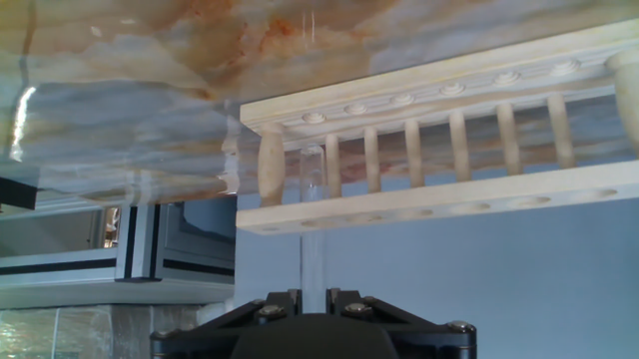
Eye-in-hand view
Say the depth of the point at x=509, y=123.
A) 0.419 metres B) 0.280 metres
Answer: B
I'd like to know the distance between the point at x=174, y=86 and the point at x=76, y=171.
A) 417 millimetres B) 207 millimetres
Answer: B
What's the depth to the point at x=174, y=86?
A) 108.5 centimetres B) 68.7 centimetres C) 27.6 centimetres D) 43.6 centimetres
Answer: C
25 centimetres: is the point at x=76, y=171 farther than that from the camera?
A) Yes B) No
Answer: A
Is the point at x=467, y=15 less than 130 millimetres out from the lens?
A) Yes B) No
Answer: B
